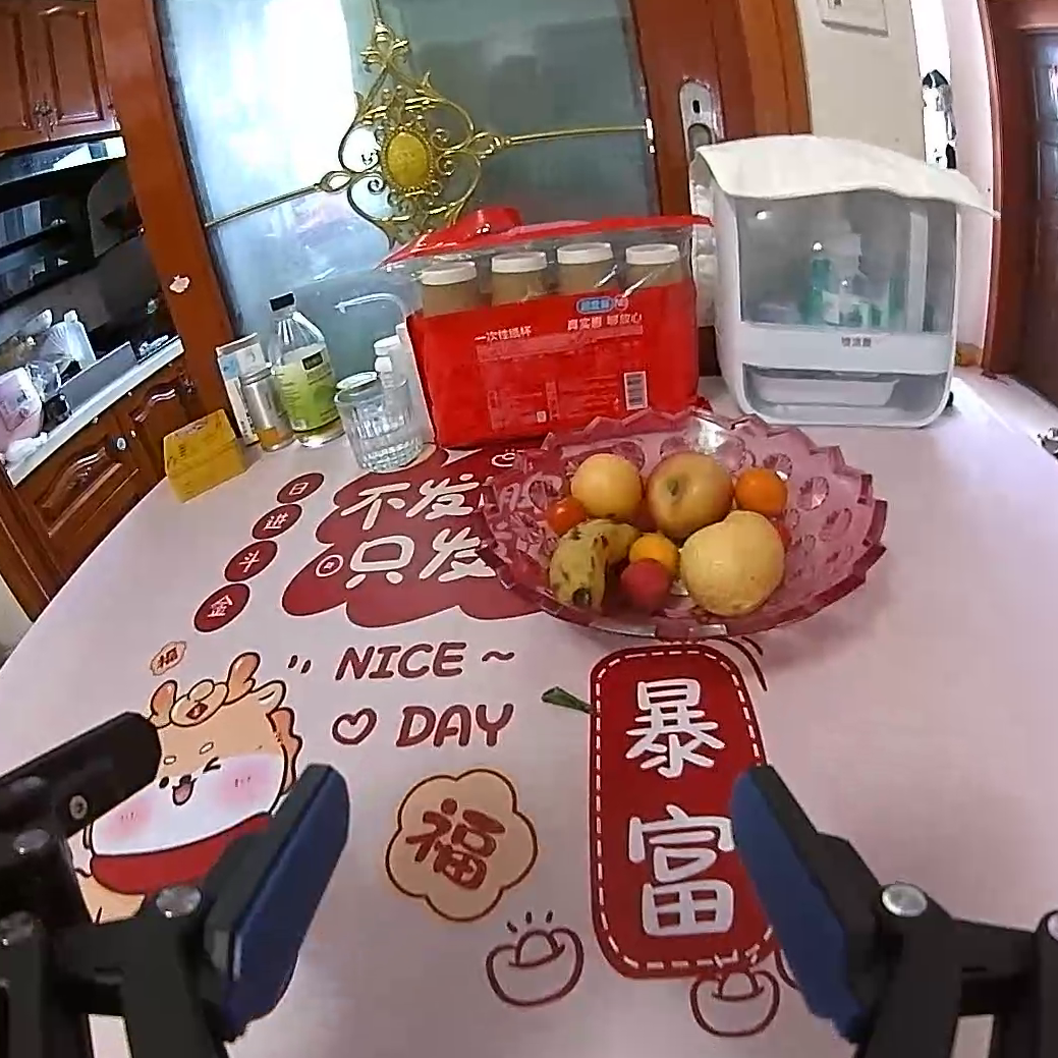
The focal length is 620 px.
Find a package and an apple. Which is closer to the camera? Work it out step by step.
Package: pixel (534, 358), depth ≈ 58.0 cm
Apple: pixel (691, 492), depth ≈ 42.2 cm
Comparison: 42.2 < 58.0
Closer: apple
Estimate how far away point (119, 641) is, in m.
0.49
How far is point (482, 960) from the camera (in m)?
0.26
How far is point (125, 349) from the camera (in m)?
1.49
